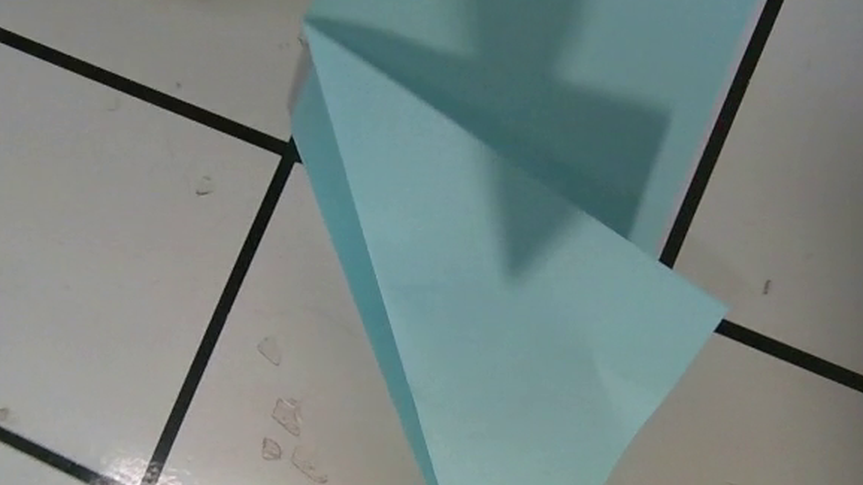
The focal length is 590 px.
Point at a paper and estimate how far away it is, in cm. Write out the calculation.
Location: (502, 123)
Endpoints: (343, 265), (722, 313)
Size in pixels = sqrt((722 - 343)**2 + (313 - 265)**2) = 382 px
True size ~ 9.3 cm
Depth = focal length * true size / size in pixels = 590 * 9.3 / 382 = 14.4 cm
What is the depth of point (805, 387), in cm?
14.2
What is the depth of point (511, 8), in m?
0.153
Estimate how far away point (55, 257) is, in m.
0.158
